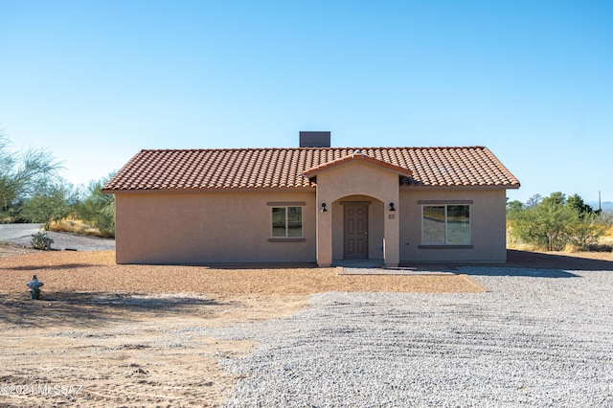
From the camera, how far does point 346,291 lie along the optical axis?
13586 millimetres

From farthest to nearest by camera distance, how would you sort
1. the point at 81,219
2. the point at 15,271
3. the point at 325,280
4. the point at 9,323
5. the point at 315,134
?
the point at 81,219
the point at 315,134
the point at 15,271
the point at 325,280
the point at 9,323

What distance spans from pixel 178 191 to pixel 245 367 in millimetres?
14469

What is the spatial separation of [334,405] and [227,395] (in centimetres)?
110

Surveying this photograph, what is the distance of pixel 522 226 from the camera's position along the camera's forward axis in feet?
93.8

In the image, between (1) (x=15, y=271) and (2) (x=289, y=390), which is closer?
(2) (x=289, y=390)

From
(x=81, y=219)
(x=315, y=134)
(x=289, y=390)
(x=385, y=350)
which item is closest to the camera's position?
(x=289, y=390)

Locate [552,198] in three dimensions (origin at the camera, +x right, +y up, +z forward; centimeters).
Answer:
(1885, 40, 4338)

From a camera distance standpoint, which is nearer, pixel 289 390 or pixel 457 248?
pixel 289 390

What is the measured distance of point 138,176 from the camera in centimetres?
2138

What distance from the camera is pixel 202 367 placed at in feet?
22.2

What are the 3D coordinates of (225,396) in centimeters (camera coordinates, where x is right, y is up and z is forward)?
(-81, -193, 569)

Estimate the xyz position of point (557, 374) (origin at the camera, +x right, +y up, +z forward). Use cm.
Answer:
(294, -200, 662)

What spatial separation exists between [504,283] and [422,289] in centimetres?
256

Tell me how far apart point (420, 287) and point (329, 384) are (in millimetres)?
8551

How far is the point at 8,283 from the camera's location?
50.9 feet

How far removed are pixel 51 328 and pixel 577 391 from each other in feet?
26.4

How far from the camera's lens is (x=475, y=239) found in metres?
20.2

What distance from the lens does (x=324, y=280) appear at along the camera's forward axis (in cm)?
1588

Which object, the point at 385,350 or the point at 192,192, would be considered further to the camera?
the point at 192,192

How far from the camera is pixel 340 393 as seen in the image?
5832 mm

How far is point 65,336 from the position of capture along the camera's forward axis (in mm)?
8719

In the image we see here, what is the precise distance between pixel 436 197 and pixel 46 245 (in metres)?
20.2
